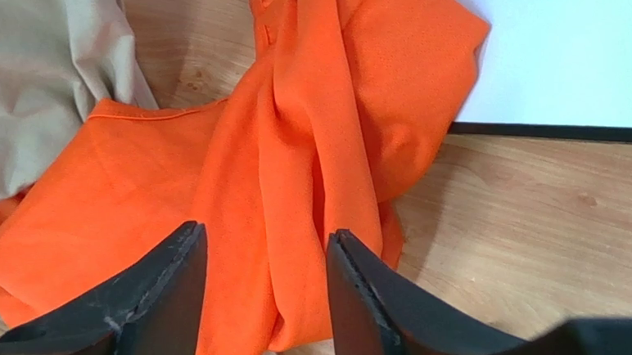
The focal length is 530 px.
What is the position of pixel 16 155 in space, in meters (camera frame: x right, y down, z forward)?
(-0.199, -0.014, 0.332)

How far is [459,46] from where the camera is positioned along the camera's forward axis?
10.29 inches

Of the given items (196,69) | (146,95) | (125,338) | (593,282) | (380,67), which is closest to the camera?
(125,338)

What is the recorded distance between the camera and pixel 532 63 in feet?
0.791

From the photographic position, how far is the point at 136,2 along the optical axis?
1.426ft

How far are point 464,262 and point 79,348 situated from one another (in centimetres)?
29.3

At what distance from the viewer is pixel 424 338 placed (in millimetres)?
74

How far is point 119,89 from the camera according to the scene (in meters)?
0.333

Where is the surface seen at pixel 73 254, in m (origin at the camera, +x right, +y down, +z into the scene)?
(-0.148, 0.047, 0.308)

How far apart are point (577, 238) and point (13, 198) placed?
369 mm

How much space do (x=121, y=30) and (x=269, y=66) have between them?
9.0 centimetres

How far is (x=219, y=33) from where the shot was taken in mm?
404

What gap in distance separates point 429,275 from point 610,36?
0.564ft

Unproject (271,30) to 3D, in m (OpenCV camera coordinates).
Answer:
(-0.030, -0.096, 0.344)

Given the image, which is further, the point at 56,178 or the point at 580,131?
the point at 56,178

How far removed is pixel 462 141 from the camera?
0.337 m

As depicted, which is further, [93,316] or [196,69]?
[196,69]

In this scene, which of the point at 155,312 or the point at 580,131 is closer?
the point at 155,312

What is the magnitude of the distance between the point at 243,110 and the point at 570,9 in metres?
0.169

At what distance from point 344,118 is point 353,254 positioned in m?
0.150

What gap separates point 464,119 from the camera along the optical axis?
26.5cm

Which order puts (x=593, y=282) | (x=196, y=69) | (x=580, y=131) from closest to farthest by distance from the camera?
(x=580, y=131), (x=593, y=282), (x=196, y=69)

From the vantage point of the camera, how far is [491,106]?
254 millimetres
